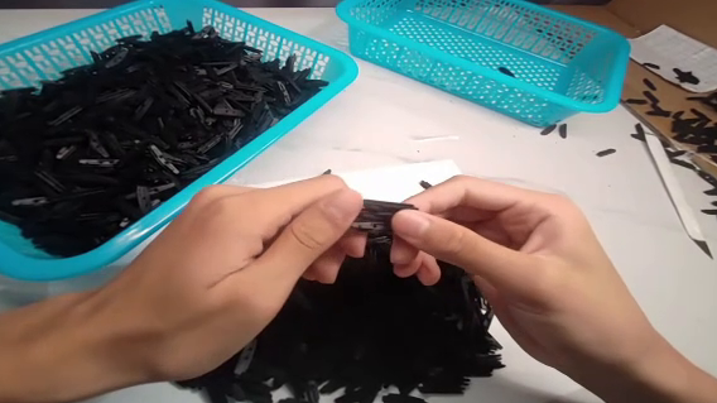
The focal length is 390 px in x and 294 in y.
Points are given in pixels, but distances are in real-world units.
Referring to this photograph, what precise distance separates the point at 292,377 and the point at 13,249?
6.40 inches

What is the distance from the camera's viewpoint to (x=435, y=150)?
0.345m

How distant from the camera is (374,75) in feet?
1.239

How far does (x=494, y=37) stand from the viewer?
17.89 inches

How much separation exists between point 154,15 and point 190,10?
3.3cm

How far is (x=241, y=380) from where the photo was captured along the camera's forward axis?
22.7cm

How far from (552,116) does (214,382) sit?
386 millimetres

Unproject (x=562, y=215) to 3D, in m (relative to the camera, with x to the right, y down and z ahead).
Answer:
(0.084, 0.006, 0.173)

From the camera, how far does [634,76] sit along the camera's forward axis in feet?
1.515

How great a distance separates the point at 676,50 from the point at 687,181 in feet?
0.931

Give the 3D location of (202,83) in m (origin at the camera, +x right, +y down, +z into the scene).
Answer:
(-0.113, -0.112, 0.263)

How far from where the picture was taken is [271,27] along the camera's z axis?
0.304m

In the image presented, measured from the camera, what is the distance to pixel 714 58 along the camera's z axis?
1.567 ft

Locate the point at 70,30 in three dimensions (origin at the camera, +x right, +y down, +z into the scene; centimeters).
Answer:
(-21.5, -16.7, 25.6)

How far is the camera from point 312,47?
0.303m

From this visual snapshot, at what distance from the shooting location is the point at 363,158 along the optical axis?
32.9cm

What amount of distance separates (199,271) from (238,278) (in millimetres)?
13

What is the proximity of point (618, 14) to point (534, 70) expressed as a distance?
0.274 metres
